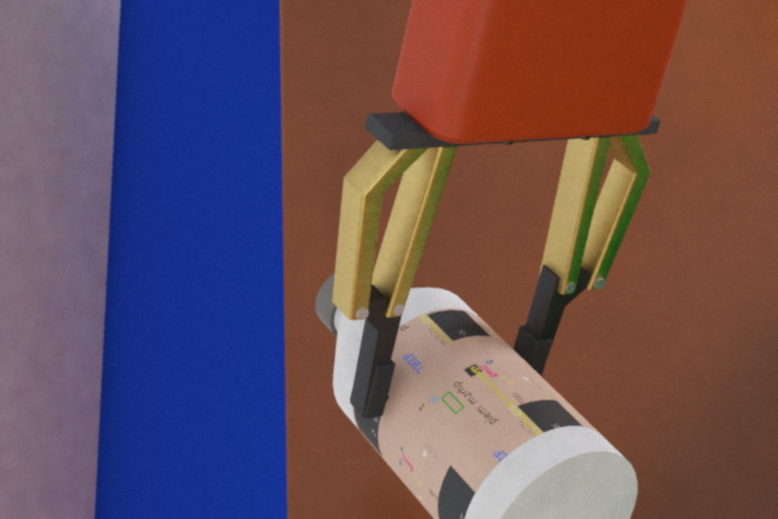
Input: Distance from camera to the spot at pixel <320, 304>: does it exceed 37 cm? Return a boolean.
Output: True
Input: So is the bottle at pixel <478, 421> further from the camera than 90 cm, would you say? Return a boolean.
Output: False
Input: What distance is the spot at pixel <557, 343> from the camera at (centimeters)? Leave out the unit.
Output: 77.3
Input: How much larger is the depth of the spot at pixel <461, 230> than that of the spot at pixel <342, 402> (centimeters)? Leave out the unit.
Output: 19.9
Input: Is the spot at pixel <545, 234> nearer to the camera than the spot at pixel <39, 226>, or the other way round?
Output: spot at pixel <545, 234>
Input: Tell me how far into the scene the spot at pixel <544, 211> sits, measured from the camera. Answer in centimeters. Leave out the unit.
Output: 81.2
